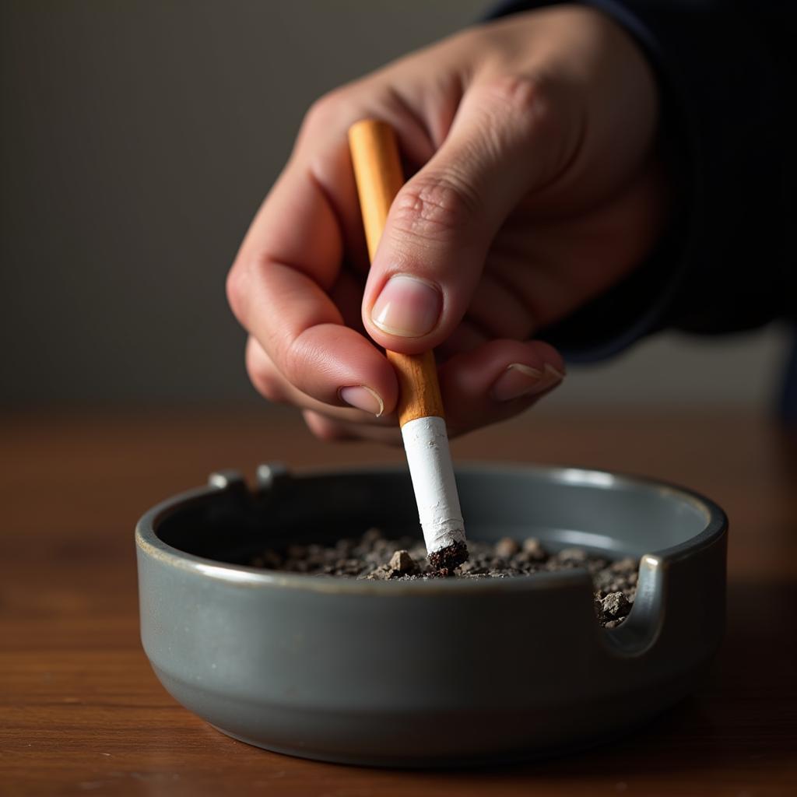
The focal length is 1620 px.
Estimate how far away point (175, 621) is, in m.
0.356
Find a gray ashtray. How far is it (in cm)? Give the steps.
Location: (427, 629)
Edges: (144, 621), (722, 612)
Span in pixels = √((722 - 144)² + (621 - 612)²) = 578 px
Real span ≈ 12.3 cm
Distance from the camera = focal length · real span / span in pixels = 1620 · 12.3 / 578 = 34.5 cm
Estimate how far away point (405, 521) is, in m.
0.474
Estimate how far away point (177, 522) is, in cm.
42.1
